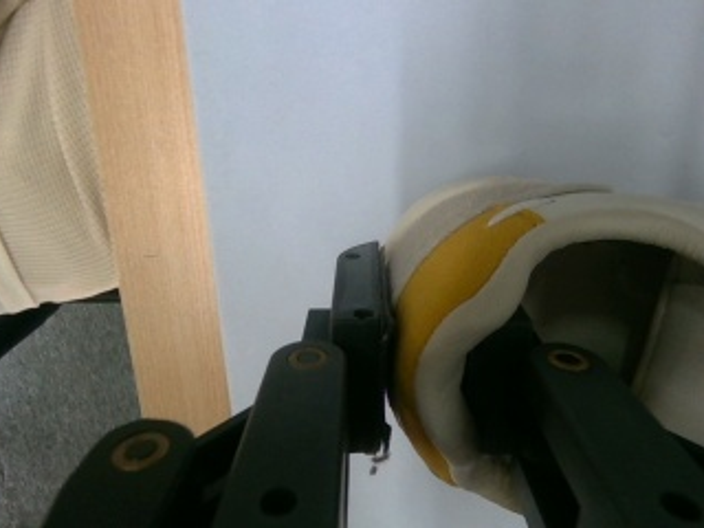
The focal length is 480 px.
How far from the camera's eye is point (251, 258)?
0.147 m

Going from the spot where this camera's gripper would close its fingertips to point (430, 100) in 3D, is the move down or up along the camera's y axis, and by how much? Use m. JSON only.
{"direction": "up", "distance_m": 0.051}

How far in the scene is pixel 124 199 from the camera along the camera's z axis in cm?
16.6

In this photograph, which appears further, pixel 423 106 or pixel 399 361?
pixel 423 106

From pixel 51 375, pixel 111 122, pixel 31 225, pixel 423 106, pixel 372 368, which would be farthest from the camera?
pixel 51 375

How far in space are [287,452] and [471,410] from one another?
38 millimetres

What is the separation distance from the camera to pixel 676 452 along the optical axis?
0.177ft

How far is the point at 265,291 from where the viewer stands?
149 millimetres

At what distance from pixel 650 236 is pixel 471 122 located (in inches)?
2.51

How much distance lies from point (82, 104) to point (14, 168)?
0.147ft

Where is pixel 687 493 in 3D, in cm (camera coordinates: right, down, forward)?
(3.5, 2.4, 4.9)

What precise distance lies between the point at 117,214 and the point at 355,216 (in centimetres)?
8.7

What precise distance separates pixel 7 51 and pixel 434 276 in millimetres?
221

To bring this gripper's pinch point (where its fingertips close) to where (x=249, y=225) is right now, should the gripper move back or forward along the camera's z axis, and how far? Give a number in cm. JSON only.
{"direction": "forward", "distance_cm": 3.2}

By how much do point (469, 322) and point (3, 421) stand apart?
3.599ft

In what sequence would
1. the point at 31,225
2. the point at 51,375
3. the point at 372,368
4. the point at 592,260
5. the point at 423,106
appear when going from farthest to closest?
the point at 51,375, the point at 31,225, the point at 423,106, the point at 592,260, the point at 372,368

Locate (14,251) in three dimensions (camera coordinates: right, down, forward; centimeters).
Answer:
(-17.0, -0.6, 24.4)

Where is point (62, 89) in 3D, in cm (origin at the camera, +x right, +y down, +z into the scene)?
(-12.2, -7.4, 20.3)

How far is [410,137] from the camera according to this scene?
0.133 m

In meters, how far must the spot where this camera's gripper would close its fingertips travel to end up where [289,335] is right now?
0.054

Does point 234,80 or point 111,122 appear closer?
point 234,80

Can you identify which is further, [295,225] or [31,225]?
[31,225]

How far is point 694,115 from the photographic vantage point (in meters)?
0.126

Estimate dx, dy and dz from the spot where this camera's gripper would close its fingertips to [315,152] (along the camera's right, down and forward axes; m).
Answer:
(-0.022, -0.038, 0.024)

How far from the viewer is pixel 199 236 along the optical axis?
0.165 metres

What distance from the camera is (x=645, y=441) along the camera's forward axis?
0.183 feet

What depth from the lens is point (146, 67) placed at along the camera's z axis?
0.502 feet
